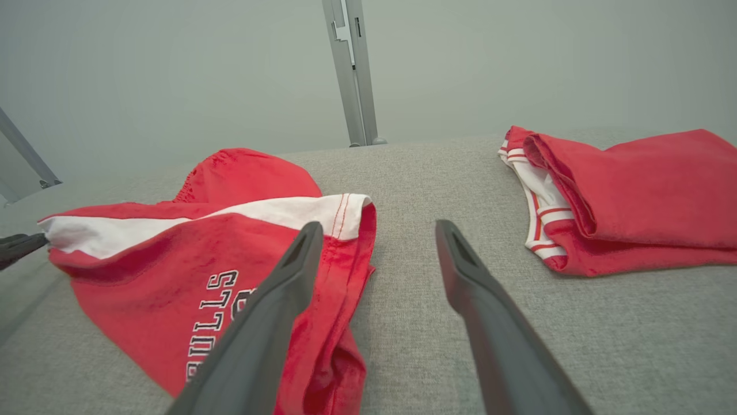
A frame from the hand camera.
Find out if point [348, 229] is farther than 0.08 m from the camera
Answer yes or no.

yes

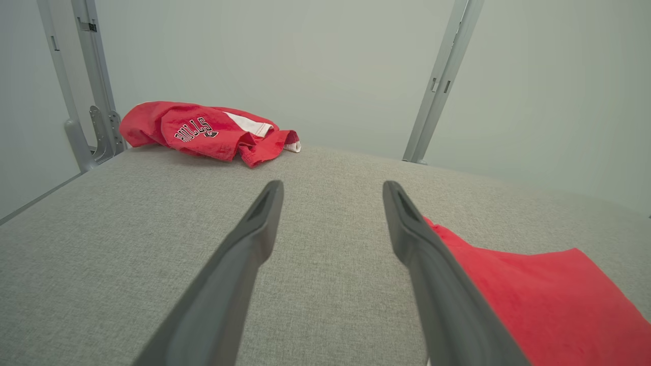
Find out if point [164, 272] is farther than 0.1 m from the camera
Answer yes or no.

yes

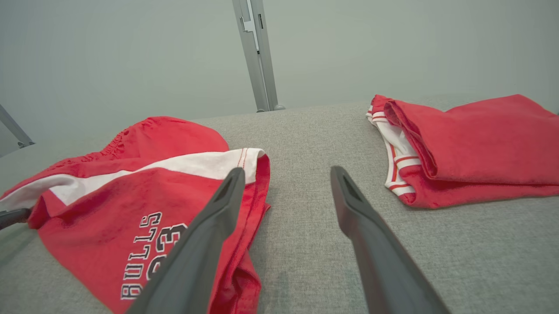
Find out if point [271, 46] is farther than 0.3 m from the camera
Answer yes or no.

yes

